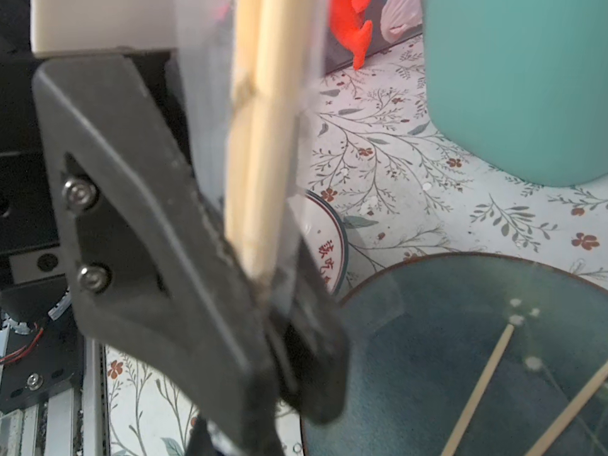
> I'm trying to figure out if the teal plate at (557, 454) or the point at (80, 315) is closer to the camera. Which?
The point at (80, 315).
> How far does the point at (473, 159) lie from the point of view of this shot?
~0.451 meters.
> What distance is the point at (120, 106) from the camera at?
~0.080 meters.
